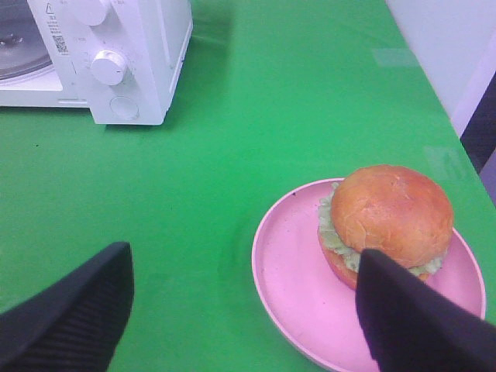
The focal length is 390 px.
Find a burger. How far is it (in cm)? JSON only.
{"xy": [390, 214], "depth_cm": 28.7}
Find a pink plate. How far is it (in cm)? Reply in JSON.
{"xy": [294, 280], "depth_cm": 37.0}
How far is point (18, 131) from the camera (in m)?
0.536
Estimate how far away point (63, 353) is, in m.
0.074
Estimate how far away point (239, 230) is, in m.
0.414
